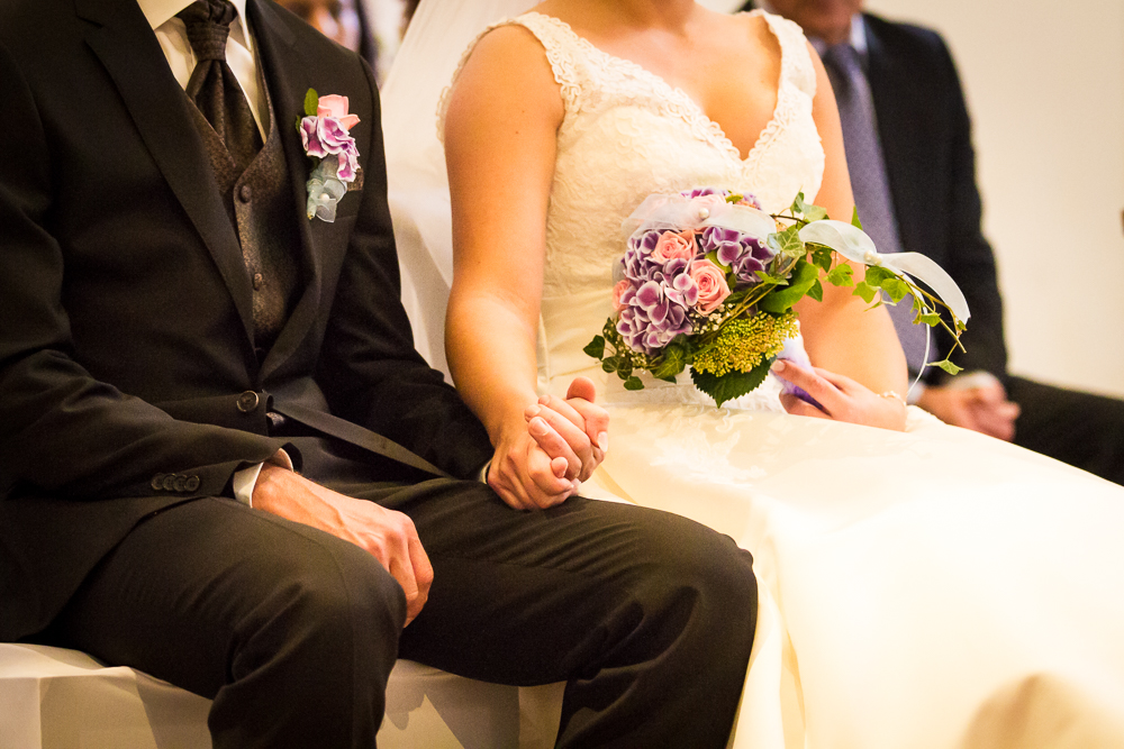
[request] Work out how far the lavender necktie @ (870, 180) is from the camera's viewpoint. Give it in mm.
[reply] 1979 millimetres or so.
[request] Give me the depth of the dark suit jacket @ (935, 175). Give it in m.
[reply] It's roughly 2.022 metres from the lens.
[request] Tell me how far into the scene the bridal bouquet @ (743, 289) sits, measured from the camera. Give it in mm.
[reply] 1276 millimetres, roughly.
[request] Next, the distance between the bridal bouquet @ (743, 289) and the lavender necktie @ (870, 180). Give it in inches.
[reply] Looks like 30.6 inches.
